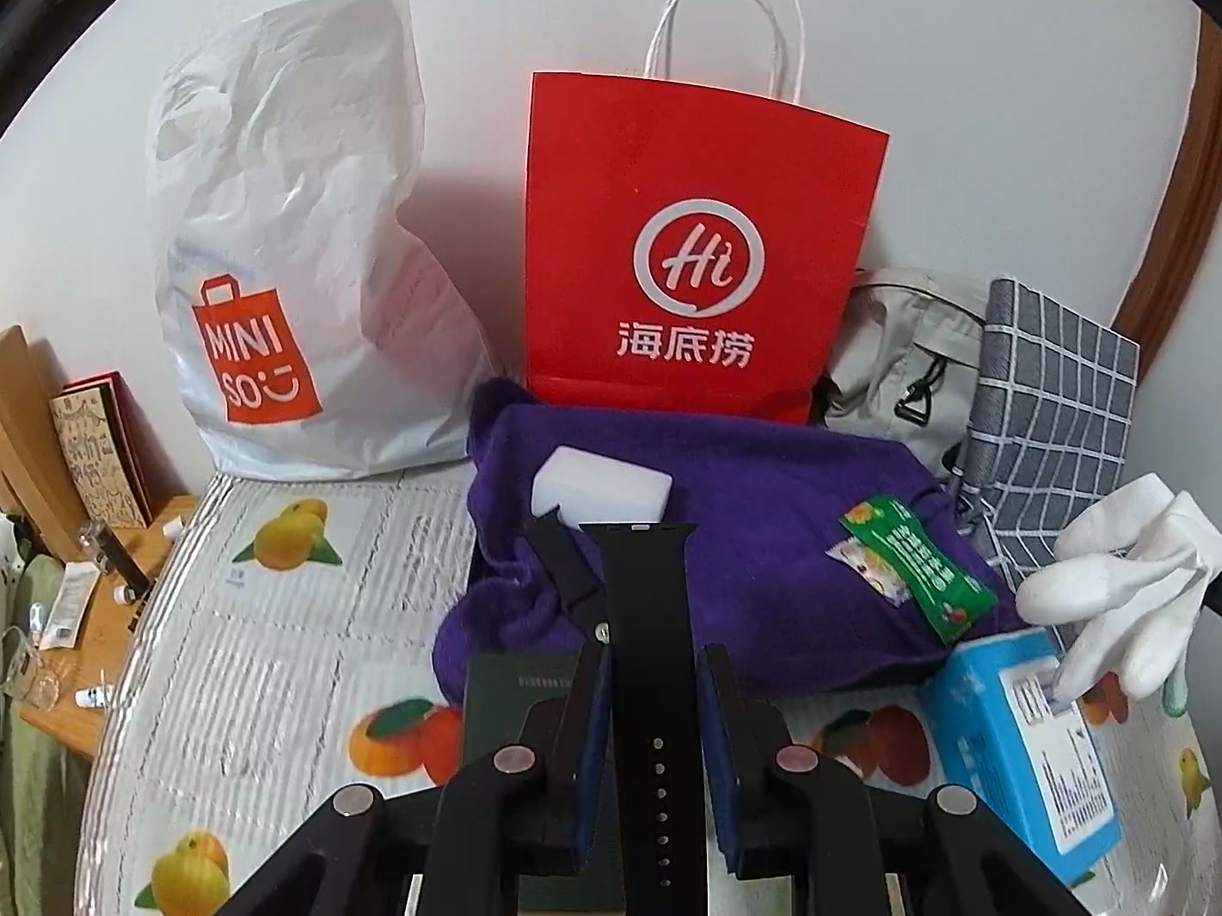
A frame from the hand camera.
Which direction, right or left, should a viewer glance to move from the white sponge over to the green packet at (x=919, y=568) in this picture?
Right.

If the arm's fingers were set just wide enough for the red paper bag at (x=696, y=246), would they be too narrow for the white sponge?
No.

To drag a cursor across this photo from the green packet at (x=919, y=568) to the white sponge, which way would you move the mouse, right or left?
Left.

